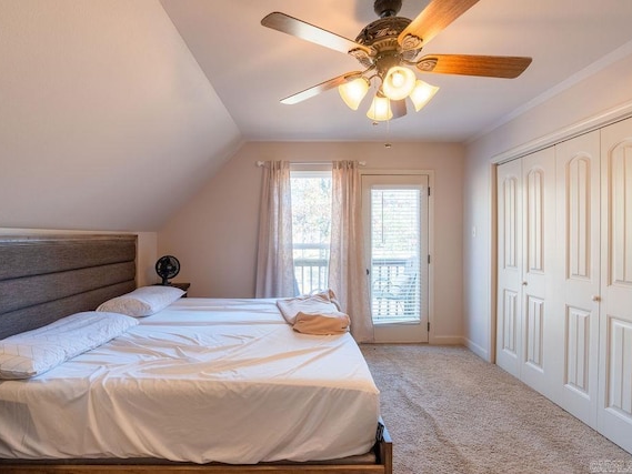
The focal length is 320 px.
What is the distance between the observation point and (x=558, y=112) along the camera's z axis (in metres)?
2.55

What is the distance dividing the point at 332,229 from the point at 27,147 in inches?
109

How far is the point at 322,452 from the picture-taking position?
1.43 meters

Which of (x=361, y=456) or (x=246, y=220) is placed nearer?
(x=361, y=456)

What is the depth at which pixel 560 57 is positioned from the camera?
83.3 inches

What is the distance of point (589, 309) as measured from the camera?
7.64 feet

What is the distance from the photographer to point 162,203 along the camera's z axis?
10.6 feet

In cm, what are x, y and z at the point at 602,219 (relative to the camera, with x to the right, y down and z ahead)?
(193, -12, 223)

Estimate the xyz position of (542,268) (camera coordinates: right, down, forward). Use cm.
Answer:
(192, 27, 279)

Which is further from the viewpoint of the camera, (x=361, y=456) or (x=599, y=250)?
(x=599, y=250)

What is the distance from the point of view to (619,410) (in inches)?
82.9

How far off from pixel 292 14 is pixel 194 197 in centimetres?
262

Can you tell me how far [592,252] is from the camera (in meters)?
2.31

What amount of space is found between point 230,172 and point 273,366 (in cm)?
275

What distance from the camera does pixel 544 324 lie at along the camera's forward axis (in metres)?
2.75

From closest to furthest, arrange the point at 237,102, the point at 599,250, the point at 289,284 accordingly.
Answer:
the point at 599,250
the point at 237,102
the point at 289,284

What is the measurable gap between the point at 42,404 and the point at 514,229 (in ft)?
12.1

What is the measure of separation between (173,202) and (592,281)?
3735 millimetres

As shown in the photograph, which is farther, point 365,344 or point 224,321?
point 365,344

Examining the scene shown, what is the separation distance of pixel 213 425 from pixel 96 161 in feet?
5.62

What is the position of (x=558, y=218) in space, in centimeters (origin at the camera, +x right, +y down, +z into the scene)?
(191, -15, 260)

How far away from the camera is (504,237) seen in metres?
3.29

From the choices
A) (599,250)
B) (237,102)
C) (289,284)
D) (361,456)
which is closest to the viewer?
(361,456)
